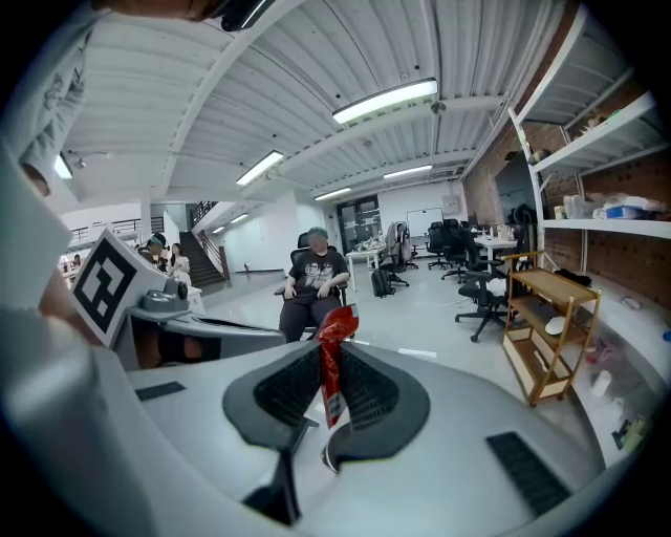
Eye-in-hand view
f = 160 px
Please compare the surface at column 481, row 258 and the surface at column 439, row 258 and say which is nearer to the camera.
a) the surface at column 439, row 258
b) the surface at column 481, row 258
b
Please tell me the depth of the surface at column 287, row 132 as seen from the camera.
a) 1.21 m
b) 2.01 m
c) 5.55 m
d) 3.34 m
b
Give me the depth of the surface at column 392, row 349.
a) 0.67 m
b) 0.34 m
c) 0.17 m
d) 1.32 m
d
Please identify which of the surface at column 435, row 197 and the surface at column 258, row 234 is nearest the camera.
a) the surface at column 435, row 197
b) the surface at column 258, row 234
a
